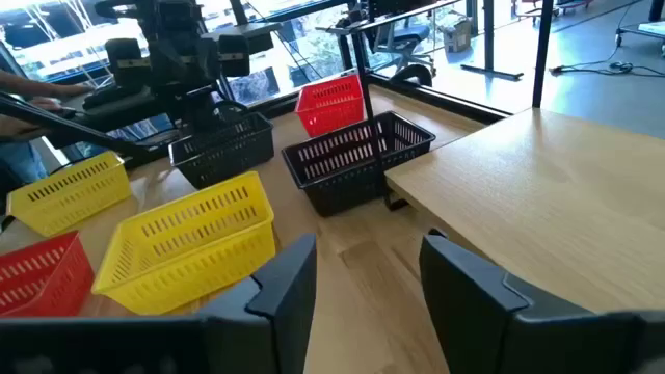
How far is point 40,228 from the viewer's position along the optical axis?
1.621 feet

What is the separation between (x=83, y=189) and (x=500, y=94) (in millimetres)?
3043

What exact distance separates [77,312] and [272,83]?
3.294 m

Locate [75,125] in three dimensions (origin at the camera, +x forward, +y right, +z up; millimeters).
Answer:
(632, -496, 120)

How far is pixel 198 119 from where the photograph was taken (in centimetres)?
64.8

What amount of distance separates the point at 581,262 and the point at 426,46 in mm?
3988

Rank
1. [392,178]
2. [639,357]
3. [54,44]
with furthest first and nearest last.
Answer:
[54,44]
[392,178]
[639,357]

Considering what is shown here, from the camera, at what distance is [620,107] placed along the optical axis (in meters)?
2.147

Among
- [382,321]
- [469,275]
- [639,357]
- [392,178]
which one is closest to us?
[639,357]

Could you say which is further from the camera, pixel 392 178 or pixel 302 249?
pixel 392 178

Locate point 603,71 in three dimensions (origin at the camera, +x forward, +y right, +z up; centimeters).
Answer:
(265.0, 210.1, 93.2)

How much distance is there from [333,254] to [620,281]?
20.6cm

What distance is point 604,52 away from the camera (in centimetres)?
297.6

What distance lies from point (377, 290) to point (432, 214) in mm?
74

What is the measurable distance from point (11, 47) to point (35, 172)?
3.354 metres

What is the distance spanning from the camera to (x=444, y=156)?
1.093ft

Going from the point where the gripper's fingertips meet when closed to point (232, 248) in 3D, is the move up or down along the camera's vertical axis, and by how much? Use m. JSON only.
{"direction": "down", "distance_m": 0.033}

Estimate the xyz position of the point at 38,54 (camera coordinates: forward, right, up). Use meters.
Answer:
(2.978, -2.659, 1.193)

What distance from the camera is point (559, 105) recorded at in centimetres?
234.9

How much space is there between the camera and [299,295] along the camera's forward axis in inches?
3.01

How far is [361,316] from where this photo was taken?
25.2 cm

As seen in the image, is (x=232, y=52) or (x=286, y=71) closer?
(x=232, y=52)

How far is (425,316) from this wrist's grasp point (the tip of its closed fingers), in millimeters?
159

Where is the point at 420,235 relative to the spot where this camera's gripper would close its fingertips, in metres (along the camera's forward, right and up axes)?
(0.202, 0.065, -0.024)

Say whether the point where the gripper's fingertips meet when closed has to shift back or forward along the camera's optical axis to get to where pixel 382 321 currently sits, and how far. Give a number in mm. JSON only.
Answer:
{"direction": "forward", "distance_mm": 136}

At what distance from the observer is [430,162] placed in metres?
0.330

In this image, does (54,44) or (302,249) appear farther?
(54,44)
